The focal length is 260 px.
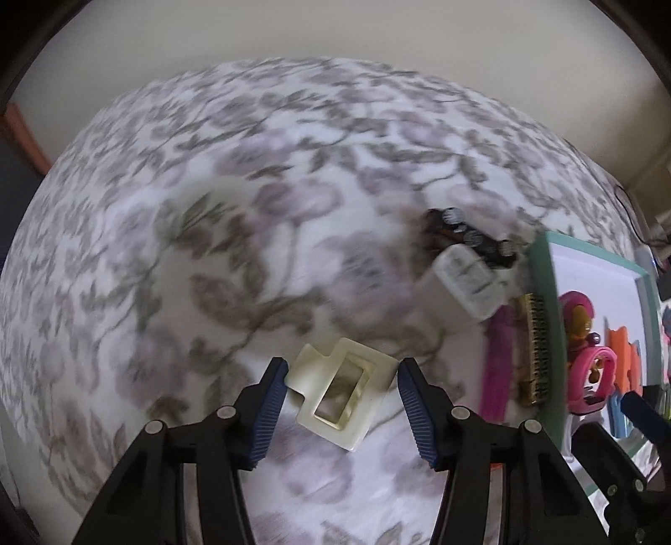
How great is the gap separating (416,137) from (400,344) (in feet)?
0.651

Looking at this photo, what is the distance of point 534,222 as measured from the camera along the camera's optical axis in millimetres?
191

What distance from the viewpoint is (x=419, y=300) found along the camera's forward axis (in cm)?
16.1

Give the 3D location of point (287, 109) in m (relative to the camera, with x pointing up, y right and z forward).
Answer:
(0.202, -0.058, 0.224)

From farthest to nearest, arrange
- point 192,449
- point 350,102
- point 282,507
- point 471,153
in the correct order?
1. point 350,102
2. point 471,153
3. point 282,507
4. point 192,449

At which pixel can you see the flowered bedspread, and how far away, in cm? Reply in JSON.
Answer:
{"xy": [235, 235], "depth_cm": 17.1}

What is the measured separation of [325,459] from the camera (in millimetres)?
129

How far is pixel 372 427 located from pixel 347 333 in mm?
59

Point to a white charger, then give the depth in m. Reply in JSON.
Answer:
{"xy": [468, 281], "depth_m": 0.124}

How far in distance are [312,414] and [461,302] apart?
0.093 m

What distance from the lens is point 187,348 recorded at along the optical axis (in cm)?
14.4

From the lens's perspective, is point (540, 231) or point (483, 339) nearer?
point (483, 339)

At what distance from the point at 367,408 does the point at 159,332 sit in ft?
0.475

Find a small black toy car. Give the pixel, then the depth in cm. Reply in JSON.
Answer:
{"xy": [470, 237], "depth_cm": 14.7}

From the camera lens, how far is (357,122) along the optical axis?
0.216 metres

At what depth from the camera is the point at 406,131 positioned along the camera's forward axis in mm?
214

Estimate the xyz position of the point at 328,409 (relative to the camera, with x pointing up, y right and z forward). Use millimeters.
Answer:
(-56, -5, 118)

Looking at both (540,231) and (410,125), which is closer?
(540,231)

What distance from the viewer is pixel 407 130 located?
21.5 centimetres

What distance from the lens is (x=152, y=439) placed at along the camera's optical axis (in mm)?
57
